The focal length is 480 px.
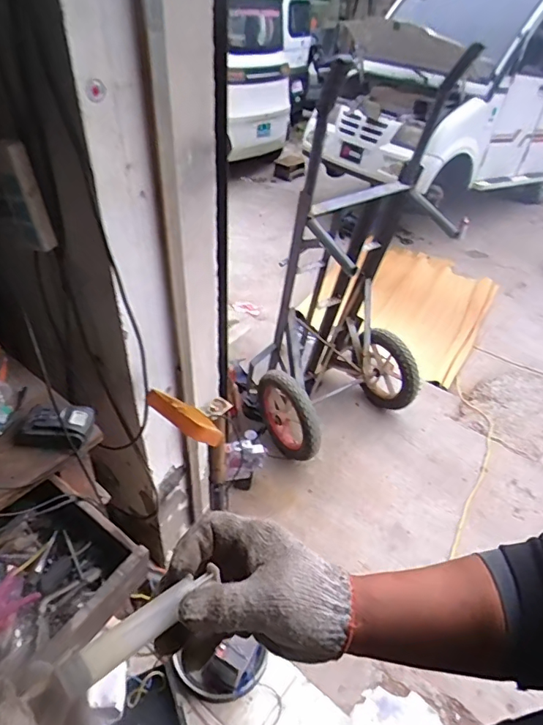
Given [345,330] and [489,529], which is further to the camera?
[345,330]

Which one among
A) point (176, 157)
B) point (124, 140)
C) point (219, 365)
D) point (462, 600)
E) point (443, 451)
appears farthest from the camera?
point (443, 451)

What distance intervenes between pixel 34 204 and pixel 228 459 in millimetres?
527

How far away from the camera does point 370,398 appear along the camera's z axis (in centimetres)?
214.1

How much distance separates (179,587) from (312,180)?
4.009ft

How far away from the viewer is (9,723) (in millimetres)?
248

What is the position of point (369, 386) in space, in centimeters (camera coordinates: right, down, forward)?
(43.8, 10.6, 212.5)

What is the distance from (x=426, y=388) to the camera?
247.6 cm

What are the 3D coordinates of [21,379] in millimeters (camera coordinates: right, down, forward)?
(-484, 33, 926)

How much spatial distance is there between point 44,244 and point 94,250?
0.093m

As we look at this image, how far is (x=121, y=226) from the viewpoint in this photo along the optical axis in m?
0.787

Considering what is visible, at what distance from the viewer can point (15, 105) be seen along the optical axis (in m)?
0.734

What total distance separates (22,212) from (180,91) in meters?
0.323

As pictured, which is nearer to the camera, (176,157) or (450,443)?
(176,157)

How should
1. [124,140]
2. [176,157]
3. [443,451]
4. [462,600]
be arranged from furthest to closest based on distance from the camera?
[443,451]
[176,157]
[124,140]
[462,600]

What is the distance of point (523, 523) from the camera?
1742 mm

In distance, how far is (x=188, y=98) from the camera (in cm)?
79.1

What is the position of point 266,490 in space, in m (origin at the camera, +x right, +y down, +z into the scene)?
(-0.017, 0.456, 1.705)

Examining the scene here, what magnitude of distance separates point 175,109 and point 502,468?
1798 millimetres

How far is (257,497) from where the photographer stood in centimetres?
170.2

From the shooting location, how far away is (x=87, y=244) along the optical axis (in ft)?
2.673

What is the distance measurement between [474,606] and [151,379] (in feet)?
2.662
